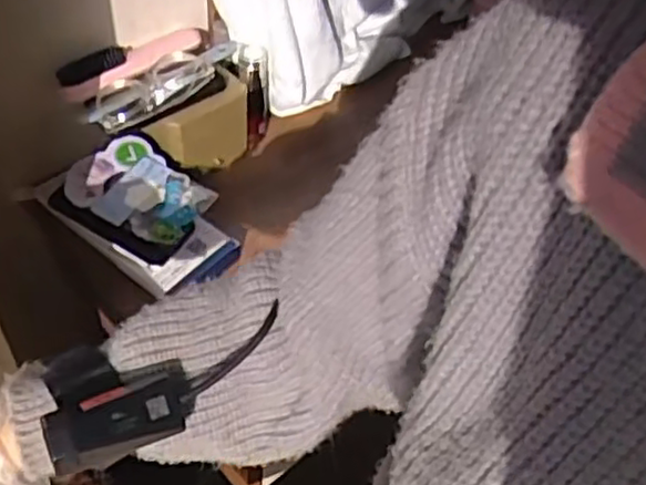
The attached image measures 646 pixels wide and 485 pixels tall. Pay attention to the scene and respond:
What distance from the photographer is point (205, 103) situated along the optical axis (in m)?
0.921

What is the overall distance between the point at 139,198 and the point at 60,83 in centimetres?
16.5

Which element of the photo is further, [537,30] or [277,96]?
[277,96]

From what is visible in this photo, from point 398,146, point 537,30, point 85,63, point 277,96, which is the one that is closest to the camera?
point 537,30

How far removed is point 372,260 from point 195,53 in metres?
0.649

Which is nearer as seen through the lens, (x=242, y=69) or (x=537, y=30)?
(x=537, y=30)

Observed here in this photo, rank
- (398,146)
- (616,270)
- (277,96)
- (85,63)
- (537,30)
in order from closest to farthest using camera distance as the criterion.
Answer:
(616,270) < (537,30) < (398,146) < (85,63) < (277,96)

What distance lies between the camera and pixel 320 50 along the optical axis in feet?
3.202

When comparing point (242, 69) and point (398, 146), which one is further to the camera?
point (242, 69)

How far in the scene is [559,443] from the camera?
9.20 inches

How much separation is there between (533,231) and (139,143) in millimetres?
735

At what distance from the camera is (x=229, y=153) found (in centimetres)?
98.5

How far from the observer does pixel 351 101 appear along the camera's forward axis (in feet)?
3.662

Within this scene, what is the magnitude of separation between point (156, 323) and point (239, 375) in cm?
5.6

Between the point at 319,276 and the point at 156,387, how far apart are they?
0.109 metres

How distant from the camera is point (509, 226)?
9.58 inches

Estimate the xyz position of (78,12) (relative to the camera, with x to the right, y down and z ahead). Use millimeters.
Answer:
(-270, -254, 842)

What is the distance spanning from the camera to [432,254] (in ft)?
0.975

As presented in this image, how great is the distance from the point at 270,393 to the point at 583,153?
27.3 cm

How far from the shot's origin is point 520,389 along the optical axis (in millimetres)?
252

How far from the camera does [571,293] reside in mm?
236

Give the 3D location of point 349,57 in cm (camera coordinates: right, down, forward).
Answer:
(3.9, -27.2, 111.8)

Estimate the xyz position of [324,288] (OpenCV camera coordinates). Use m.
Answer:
(0.001, 0.023, 0.383)
